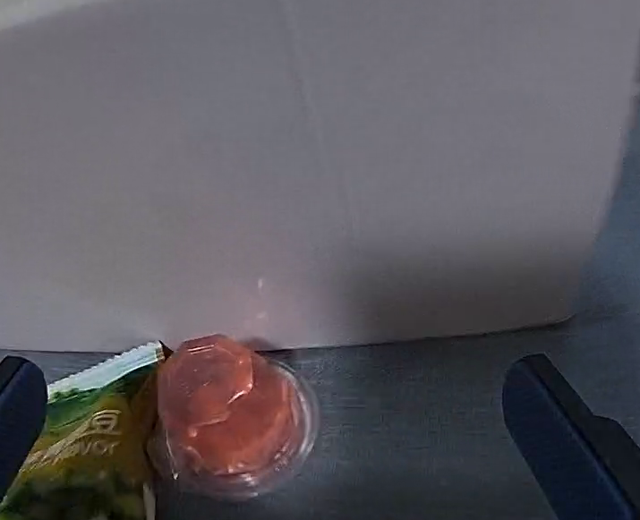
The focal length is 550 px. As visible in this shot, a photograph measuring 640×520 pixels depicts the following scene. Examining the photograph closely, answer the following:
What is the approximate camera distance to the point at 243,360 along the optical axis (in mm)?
136

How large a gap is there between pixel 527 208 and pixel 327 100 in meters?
0.053

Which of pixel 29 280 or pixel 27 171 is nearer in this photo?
pixel 27 171

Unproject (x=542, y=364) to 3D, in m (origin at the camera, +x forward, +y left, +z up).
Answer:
(0.103, -0.045, -0.022)

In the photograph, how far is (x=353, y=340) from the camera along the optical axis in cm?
16.2

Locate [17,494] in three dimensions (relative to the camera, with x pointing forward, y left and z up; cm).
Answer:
(11.7, 7.6, -6.3)

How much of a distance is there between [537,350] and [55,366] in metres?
0.159

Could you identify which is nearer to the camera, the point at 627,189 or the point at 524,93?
the point at 524,93

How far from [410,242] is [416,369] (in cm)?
4.9

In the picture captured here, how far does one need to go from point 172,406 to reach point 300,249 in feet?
0.170

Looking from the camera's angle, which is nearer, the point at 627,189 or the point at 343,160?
the point at 343,160

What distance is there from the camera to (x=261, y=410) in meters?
0.134

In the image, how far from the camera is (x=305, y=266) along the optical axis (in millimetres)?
133

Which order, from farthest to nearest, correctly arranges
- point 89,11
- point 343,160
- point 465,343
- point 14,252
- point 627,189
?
point 627,189
point 465,343
point 14,252
point 343,160
point 89,11

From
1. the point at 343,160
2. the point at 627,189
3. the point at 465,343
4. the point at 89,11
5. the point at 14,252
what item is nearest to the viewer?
the point at 89,11

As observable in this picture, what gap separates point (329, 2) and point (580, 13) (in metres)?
0.043

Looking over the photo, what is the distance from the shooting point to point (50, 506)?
0.382 feet

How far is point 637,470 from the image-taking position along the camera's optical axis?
2.85 inches

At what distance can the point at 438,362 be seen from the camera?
15.8 centimetres

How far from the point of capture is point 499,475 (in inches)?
5.28

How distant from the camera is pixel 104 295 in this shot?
0.146 meters

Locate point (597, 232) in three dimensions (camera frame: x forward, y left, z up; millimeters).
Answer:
(125, -69, 5)

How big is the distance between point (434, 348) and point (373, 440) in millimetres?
33
